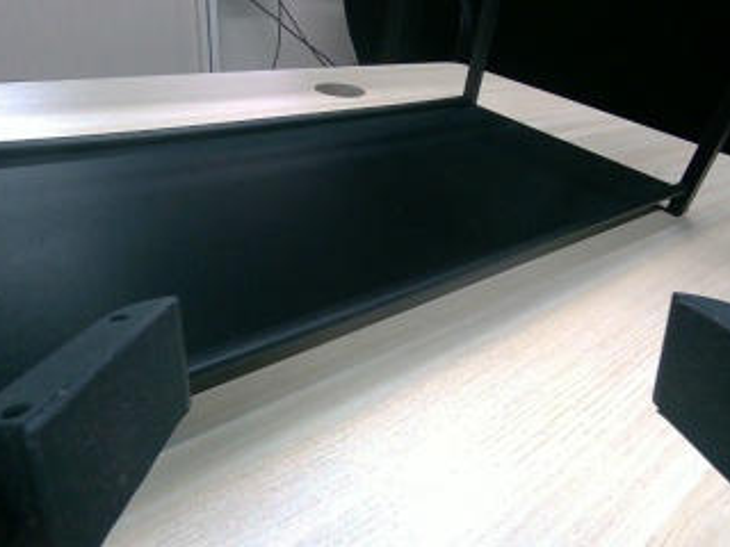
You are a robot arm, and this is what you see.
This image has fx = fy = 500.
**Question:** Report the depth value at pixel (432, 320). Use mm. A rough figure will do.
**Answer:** That's 167 mm.

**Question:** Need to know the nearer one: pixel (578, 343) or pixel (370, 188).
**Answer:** Pretty sure it's pixel (578, 343).

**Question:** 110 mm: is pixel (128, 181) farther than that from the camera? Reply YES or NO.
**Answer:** YES

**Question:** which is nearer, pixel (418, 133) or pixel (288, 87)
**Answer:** Looks like pixel (418, 133).

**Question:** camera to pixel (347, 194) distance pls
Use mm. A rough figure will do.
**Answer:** Around 218 mm.

